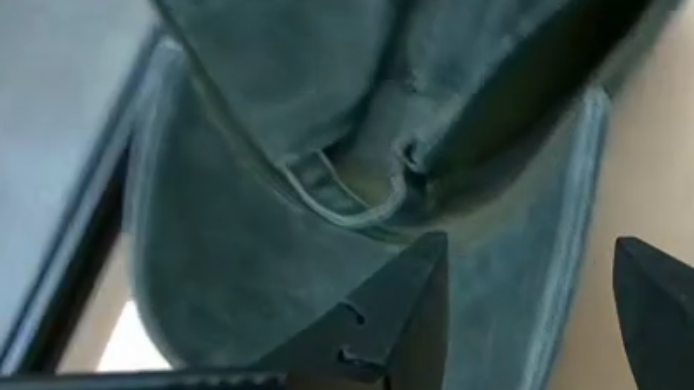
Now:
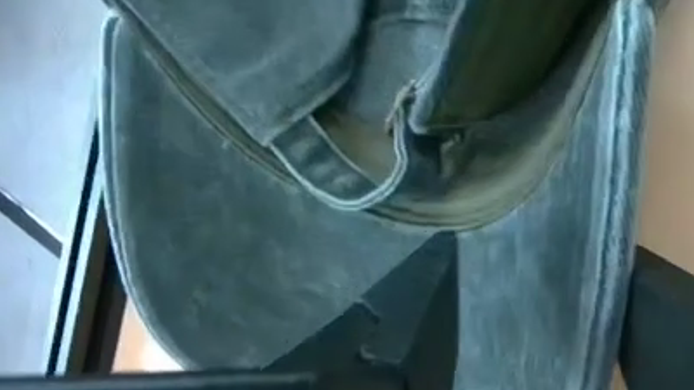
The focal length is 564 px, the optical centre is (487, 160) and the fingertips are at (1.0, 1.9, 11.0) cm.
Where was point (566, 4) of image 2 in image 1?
[541, 90]
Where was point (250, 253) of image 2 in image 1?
[249, 260]
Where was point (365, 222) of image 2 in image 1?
[354, 241]
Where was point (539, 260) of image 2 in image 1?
[512, 266]
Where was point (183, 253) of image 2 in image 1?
[189, 254]
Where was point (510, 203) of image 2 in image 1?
[489, 224]
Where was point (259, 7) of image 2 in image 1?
[295, 60]
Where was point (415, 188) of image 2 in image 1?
[404, 213]
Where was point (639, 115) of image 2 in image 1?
[600, 162]
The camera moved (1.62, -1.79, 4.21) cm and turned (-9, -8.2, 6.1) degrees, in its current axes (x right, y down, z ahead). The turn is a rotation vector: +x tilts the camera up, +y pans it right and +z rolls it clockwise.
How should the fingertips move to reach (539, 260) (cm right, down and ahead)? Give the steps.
In image 1: (512, 266)
Lens distortion: small
Corrected for the turn = (512, 266) rotated by (9, 8.2, -6.1) degrees = (599, 170)
Parallax in y = 170 - 260 = -90 px
Pixels from centre = 170 - 160 = 10 px
Depth = (focal length * move down - pixels from centre * move ahead) / parallax = (564 * (-1.79) - 10 * 4.21) / (-90) = (-1009.56 - 42.1) / (-90) = -1051.66 / (-90) = 11.7 cm
Right of the camera = (x - centre x) * depth / focal length = (539 - 487) * 11.7 / 564 = 1.1 cm
Down from the camera = (y - centre y) * depth / focal length = (260 - 160) * 11.7 / 564 = 2.1 cm
From the fingertips = (right, down, depth) - fingertips = (1.1, 2.1, 11.7) - (1.0, 1.9, 11.0) = (0.1, 0.2, 0.7) cm
If I closed now, would that point be between the fingertips? maybe
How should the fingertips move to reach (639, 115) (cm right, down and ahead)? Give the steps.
In image 1: (600, 162)
Lens distortion: small
Corrected for the turn = (600, 162) rotated by (9, 8.2, -6.1) degrees = (684, 54)
Parallax in y = 54 - 115 = -61 px
Pixels from centre = 54 - 160 = -106 px
Depth = (focal length * move down - pixels from centre * move ahead) / parallax = (564 * (-1.79) - (-106) * 4.21) / (-61) = (-1009.56 - (-446.26)) / (-61) = -563.3 / (-61) = 9.2 cm
Right of the camera = (x - centre x) * depth / focal length = (639 - 487) * 9.2 / 564 = 2.5 cm
Down from the camera = (y - centre y) * depth / focal length = (115 - 160) * 9.2 / 564 = -0.7 cm
From the fingertips = (right, down, depth) - fingertips = (2.5, -0.7, 9.2) - (1.0, 1.9, 11.0) = (1.5, -2.6, -1.8) cm
If I closed now, would that point be between the fingertips? no
